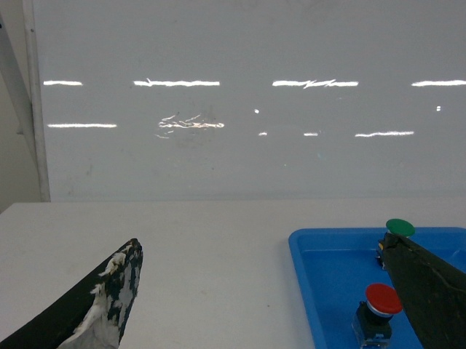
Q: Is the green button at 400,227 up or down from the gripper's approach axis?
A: Down
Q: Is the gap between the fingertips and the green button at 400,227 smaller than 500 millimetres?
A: Yes
